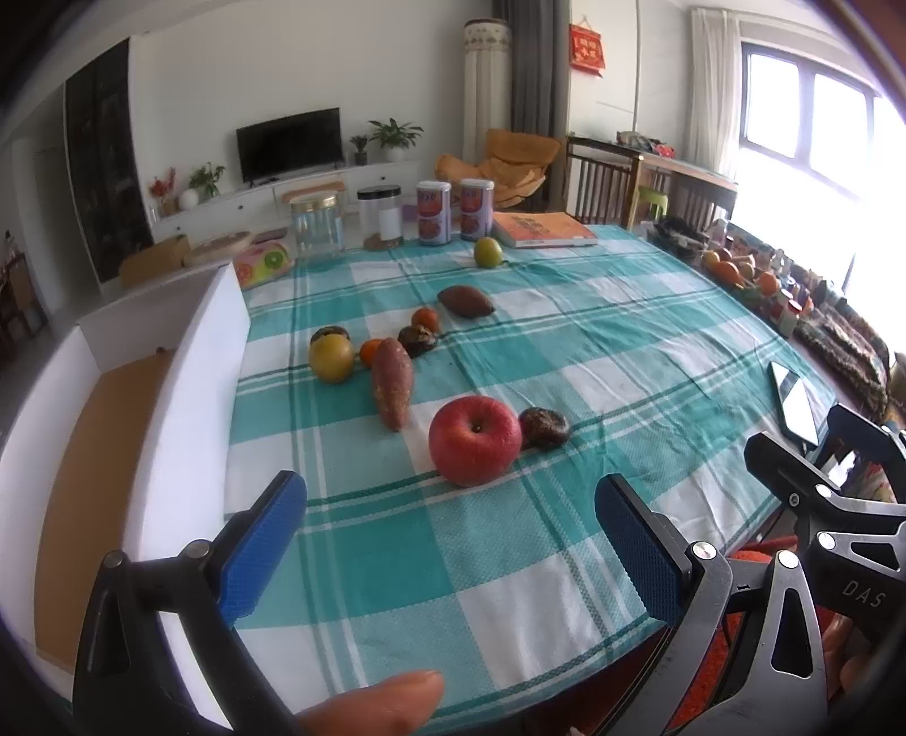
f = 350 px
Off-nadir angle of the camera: 50°
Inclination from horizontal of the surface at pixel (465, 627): 0°
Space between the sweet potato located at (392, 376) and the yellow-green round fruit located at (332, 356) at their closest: 28 millimetres
